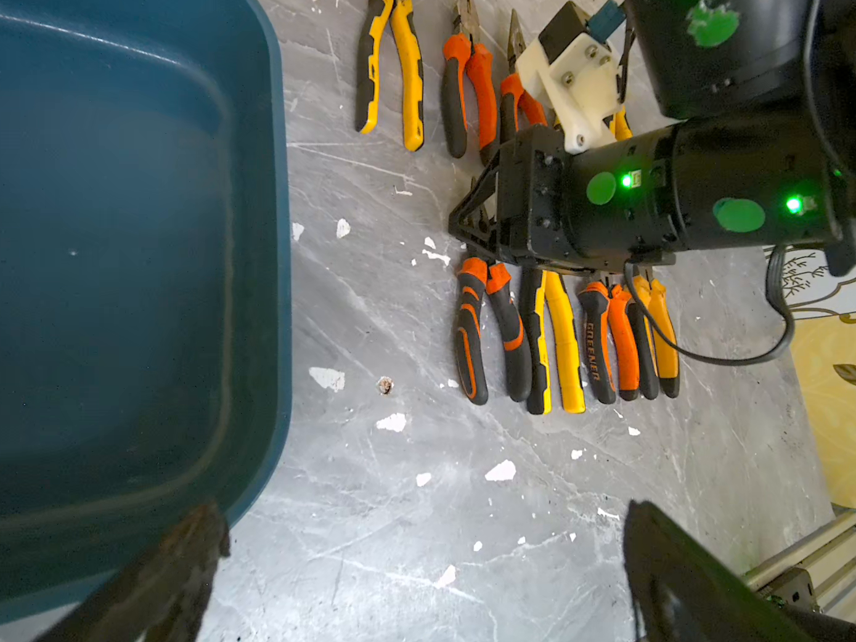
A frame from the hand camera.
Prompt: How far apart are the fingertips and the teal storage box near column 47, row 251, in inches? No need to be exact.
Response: about 8 in

